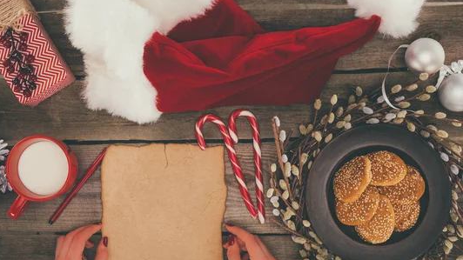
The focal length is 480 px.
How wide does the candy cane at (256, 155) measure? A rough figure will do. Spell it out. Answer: five centimetres
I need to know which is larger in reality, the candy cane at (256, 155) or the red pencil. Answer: the candy cane
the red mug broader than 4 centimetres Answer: yep
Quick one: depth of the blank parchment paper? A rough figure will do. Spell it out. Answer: seventy-five centimetres
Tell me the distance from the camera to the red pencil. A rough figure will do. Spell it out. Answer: seventy-four centimetres
